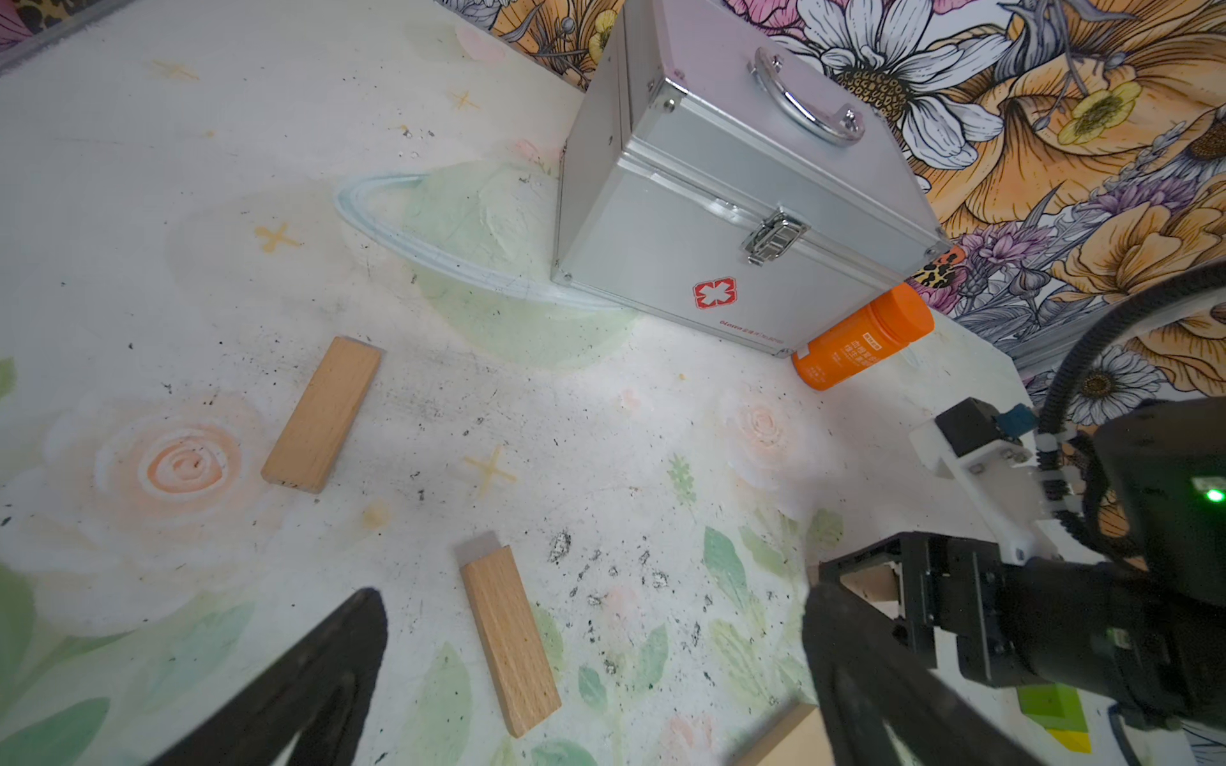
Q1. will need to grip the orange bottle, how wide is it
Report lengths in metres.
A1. ~0.045 metres

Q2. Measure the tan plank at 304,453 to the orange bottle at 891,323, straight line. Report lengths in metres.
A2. ~0.425 metres

